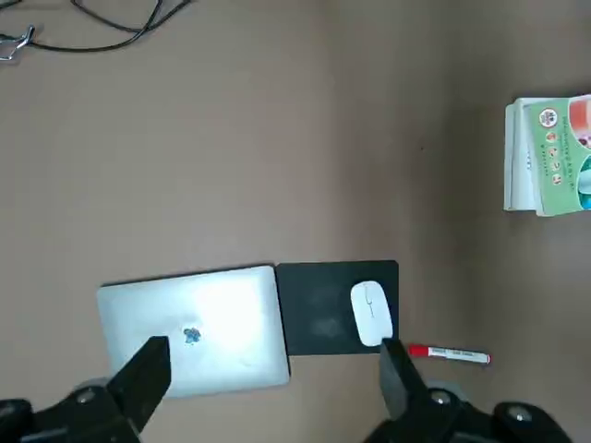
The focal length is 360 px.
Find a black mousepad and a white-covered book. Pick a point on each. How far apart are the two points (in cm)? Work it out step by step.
Black mousepad: at (319, 314), depth ~ 61.4 cm
White-covered book: at (520, 167), depth ~ 55.6 cm
Difference in the image plane ~ 39.5 cm
Depth difference = 61.4 - 55.6 = 5.8 cm
Straight-line distance = sqrt(difference in the image plane**2 + depth difference**2) = sqrt(39.5**2 + 5.8**2) = 39.9 cm
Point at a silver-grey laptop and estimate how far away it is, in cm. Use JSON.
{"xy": [208, 324], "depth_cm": 60.7}
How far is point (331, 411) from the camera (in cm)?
63.3
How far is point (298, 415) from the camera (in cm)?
63.4
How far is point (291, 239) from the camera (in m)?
0.605
